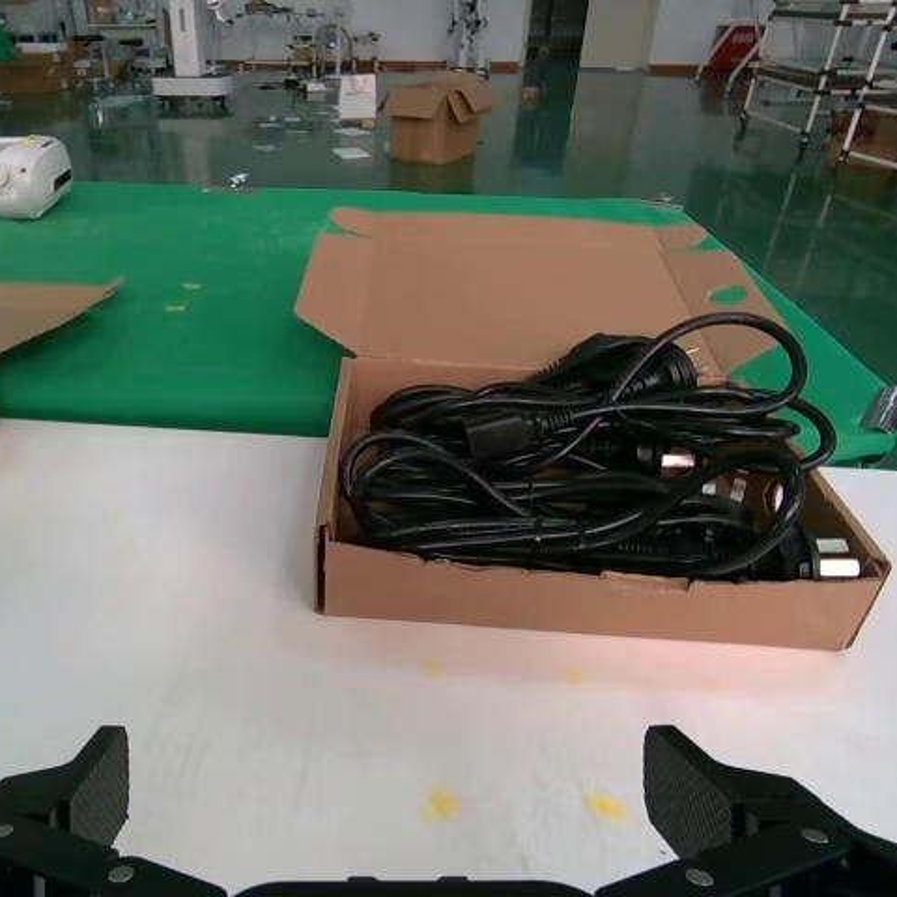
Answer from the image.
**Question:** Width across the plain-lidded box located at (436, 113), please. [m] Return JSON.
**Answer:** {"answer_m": 0.5}

